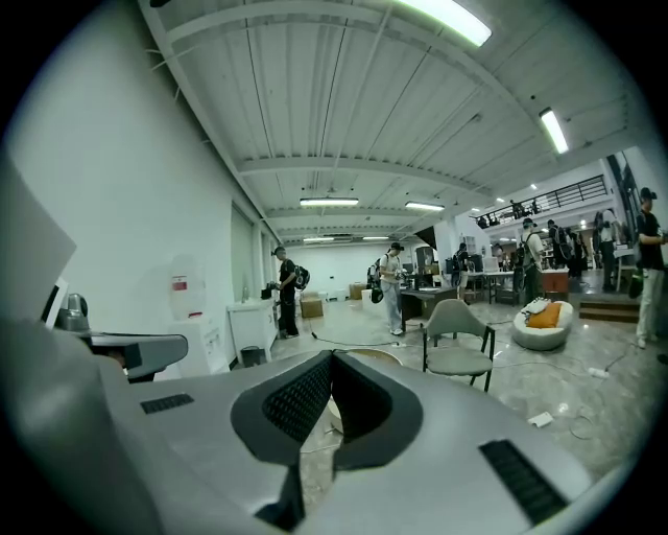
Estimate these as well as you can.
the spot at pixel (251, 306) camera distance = 1.92 m
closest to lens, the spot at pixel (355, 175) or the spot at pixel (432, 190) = the spot at pixel (355, 175)
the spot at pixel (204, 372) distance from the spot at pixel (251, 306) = 1.10 m
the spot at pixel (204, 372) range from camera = 0.86 m
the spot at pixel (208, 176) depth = 1.39 m
